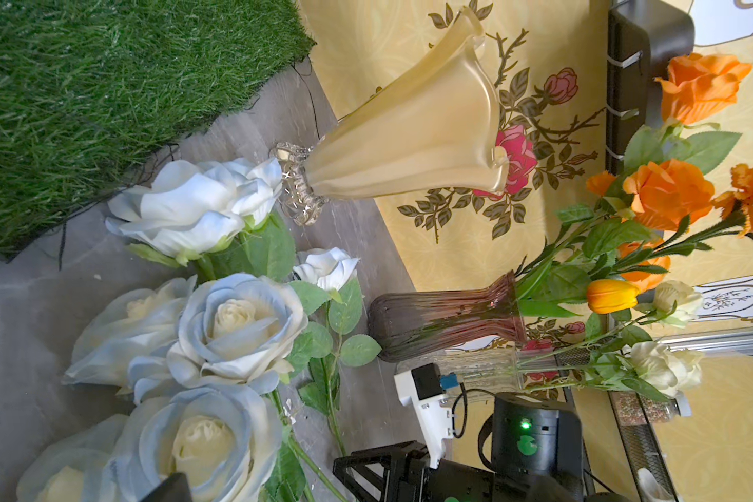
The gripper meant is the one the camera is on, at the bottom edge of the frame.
hmm, the flower at <701, 86>... left of my hand or right? right
State whether the cream-amber vase at <418, 139> appears left or right of the gripper. right
Please estimate how far the flower at <701, 86> lies ahead of the gripper tips along its pointing axis. A rough figure will do. 0.29 metres
Where is the cream-amber vase at <418, 139> vertically relative to where my hand is pointing, in the wrist camera image? A rough figure will do. 0.07 metres up
